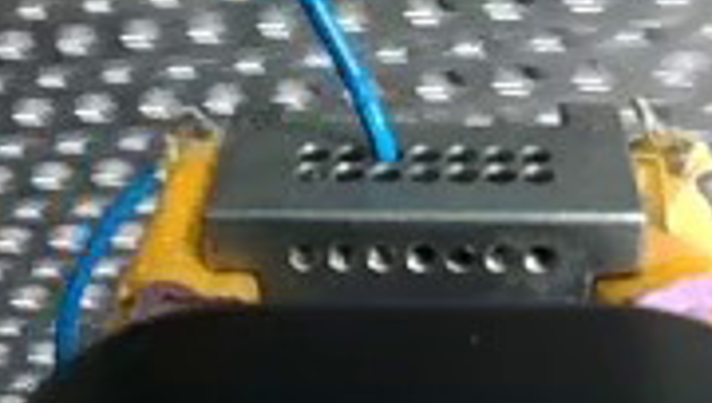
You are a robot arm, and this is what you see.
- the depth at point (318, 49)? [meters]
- That's 0.334 m.
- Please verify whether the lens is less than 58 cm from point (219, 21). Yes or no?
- yes
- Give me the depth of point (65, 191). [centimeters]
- Roughly 38.3 cm from the viewpoint.
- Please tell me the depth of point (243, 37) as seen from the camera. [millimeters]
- The camera is 339 mm from point (243, 37).
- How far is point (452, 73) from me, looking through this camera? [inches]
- About 12.8 in from the camera.
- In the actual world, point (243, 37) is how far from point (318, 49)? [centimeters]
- It's about 2.3 cm.
